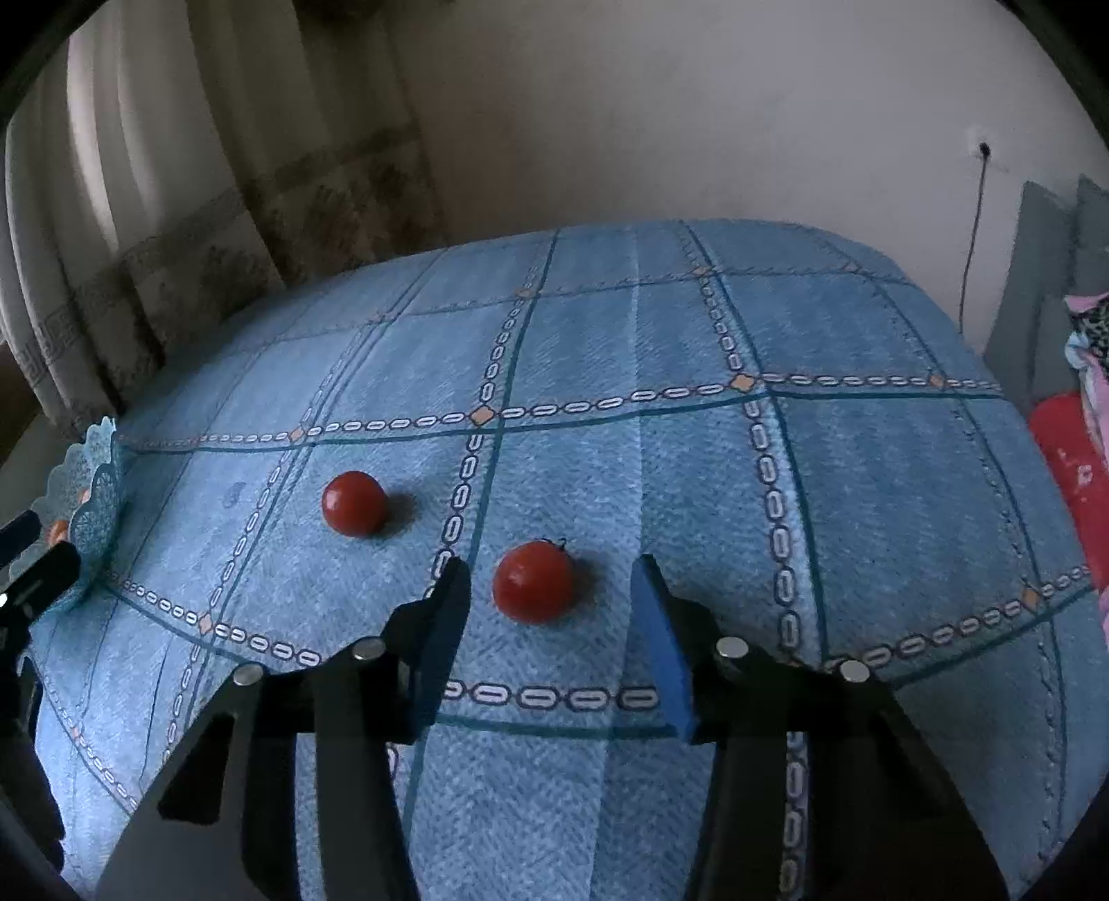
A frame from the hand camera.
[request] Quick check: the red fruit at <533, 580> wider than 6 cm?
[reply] Nope
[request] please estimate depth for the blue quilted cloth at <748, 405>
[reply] About 17.5 cm
